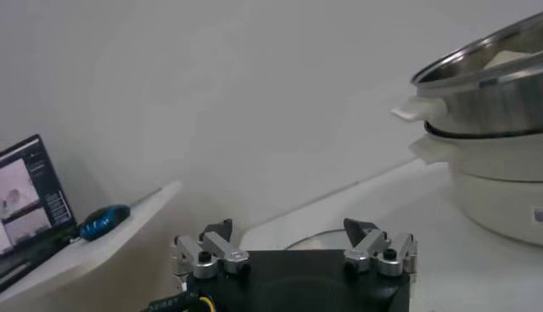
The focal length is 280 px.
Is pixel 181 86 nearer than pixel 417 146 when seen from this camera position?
No

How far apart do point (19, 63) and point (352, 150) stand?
0.839 m

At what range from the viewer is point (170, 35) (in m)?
0.638

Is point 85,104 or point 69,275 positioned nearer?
point 69,275

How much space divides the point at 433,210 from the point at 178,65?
1.999ft

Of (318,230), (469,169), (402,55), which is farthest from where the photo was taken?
(402,55)

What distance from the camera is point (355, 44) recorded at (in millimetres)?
620

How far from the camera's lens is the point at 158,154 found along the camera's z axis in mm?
709

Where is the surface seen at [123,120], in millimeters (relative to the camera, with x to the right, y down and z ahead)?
(-377, -95, 694)

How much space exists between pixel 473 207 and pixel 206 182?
0.565 m

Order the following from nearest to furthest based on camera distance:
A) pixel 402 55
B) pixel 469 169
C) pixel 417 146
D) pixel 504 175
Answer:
1. pixel 504 175
2. pixel 469 169
3. pixel 417 146
4. pixel 402 55

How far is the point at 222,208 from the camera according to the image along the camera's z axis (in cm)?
73.7

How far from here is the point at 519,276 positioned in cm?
29.8

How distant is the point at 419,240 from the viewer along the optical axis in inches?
16.41

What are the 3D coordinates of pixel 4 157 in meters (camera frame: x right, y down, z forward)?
(-0.655, -0.003, 0.671)

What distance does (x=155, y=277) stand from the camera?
801mm

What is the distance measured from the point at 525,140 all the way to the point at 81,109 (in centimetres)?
84.9

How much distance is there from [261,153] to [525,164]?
1.653ft

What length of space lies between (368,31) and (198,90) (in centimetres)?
40.9

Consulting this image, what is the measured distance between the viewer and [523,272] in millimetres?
300

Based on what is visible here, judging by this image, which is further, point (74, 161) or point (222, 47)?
point (74, 161)

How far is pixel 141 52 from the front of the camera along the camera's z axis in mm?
652

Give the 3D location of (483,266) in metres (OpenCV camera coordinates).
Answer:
(0.249, 0.128, 0.328)
